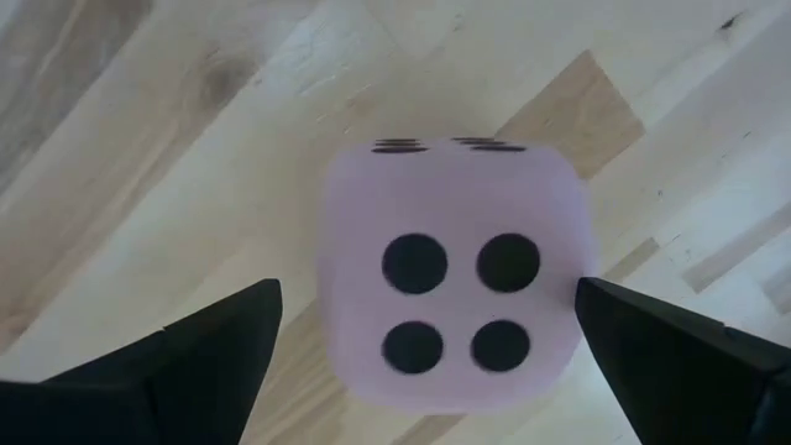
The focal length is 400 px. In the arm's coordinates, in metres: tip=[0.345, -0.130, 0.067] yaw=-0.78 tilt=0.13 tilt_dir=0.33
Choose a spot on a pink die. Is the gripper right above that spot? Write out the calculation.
Pink die: pixel (457, 254)
Where the gripper would land: (435, 296)
Gap right in the picture ≈ 0.005 m
Gap up in the picture ≈ 0.013 m
Picture right, in the arm's axes = (cos(yaw), sin(yaw)) = (cos(-0.78), sin(-0.78)) = (0.711, -0.703)
Picture up, in the arm's axes = (-sin(yaw), cos(yaw)) = (0.703, 0.711)
Move = gap right * picture right + gap up * picture up = 0.005 * (0.711, -0.703) + 0.013 * (0.703, 0.711) = (0.013, 0.006) m
Target = tip + move = (0.345, -0.130) + (0.013, 0.006) = (0.358, -0.124) m
Length of the move = sqrt(0.013^2 + 0.006^2) = 0.014 m
Lined up (within 0.02 m)? 0.014 < 0.02, so yes
